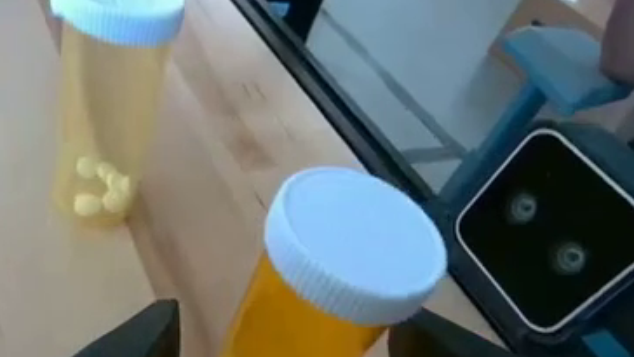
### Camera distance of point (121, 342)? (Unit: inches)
Approximately 3.1in.

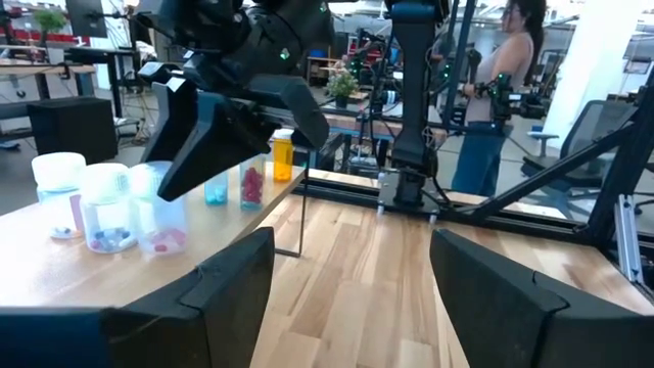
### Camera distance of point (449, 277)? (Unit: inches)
Approximately 3.7in.

